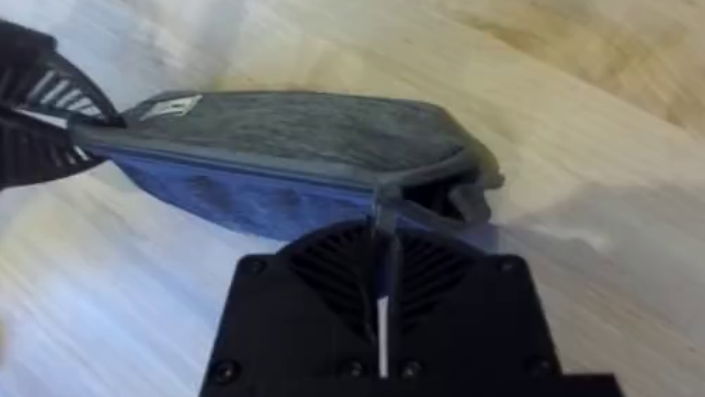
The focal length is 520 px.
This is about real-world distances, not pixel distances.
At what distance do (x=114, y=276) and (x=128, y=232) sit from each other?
0.04m

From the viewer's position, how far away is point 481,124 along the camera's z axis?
11.38 inches

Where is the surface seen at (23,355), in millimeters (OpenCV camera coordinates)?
(-261, 125, 426)

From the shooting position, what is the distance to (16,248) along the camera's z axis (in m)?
0.43

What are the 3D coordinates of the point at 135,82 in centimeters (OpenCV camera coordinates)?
(-15.8, -8.5, 38.3)

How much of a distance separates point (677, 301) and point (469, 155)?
134 mm

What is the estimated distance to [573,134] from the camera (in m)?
0.27

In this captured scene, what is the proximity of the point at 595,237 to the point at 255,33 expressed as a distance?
9.70 inches

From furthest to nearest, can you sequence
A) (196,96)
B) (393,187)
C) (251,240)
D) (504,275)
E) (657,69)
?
(251,240)
(196,96)
(657,69)
(393,187)
(504,275)

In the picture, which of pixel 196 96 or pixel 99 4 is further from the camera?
pixel 99 4

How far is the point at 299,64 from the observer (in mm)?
333

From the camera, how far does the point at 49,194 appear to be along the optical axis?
41.6 cm

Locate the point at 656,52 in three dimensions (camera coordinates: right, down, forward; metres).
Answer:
(0.156, -0.075, 0.255)

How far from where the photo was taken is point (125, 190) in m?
0.39

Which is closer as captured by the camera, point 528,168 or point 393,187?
point 393,187

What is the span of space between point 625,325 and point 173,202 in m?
0.26

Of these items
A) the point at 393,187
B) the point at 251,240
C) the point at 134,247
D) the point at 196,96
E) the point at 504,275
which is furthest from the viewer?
the point at 134,247

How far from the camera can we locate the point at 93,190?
0.40 metres

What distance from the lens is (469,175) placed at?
23.7 centimetres

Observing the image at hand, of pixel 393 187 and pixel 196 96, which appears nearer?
pixel 393 187

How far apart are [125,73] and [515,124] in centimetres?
28.3

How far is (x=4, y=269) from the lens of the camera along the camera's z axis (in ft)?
1.43

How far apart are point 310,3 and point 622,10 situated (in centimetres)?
18.4
